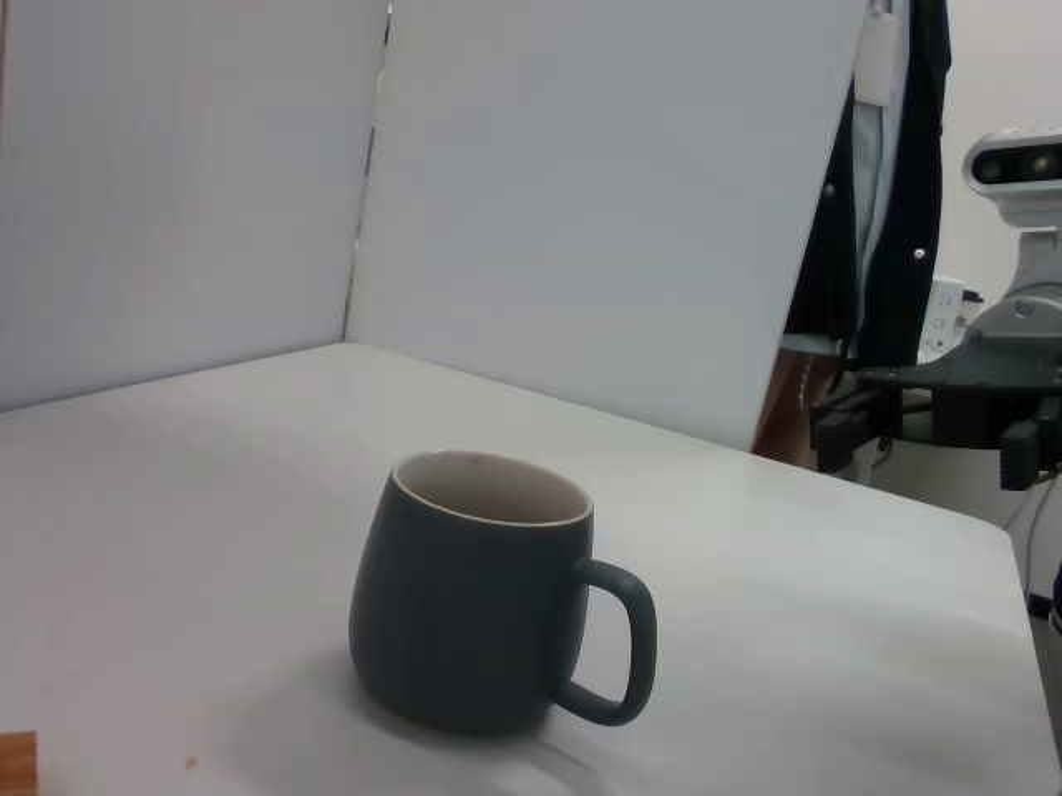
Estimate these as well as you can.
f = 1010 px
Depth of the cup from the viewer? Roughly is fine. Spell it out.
Thirty-six centimetres
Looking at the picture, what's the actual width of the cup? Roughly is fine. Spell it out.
Eleven centimetres
